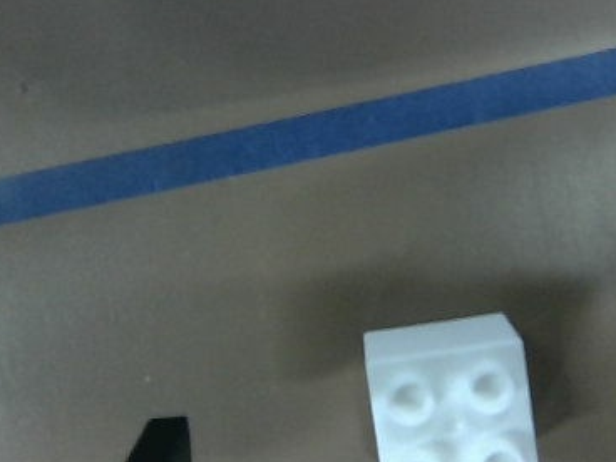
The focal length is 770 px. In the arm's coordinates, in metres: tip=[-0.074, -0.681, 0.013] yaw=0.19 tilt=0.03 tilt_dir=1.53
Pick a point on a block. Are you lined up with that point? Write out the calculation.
Block: pixel (451, 431)
Where the gripper would land: (427, 428)
Gap right in the picture ≈ 0.004 m
Gap up in the picture ≈ 0.001 m
Picture right, in the arm's axes = (cos(yaw), sin(yaw)) = (cos(0.19), sin(0.19)) = (0.982, 0.189)
Picture up, in the arm's axes = (-sin(yaw), cos(yaw)) = (-0.189, 0.982)
Move = gap right · picture right + gap up · picture up = 0.004 · (0.982, 0.189) + 0.001 · (-0.189, 0.982) = (0.004, 0.002) m
Target = tip + move = (-0.074, -0.681) + (0.004, 0.002) = (-0.070, -0.679) m
Length of the move = √(0.004² + 0.002²) = 0.004 m
Lined up (within 0.02 m)? 0.004 < 0.02, so yes
